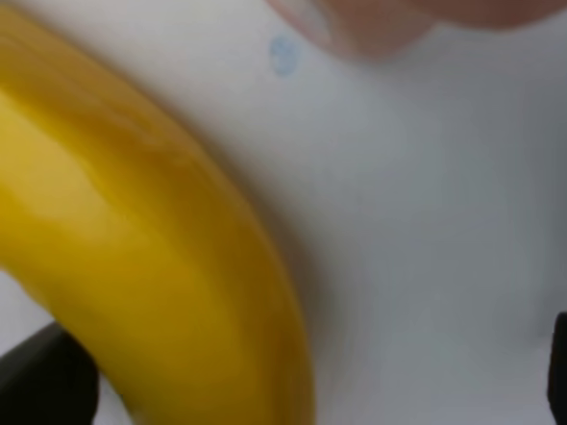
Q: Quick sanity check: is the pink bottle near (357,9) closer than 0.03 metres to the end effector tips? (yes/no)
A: no
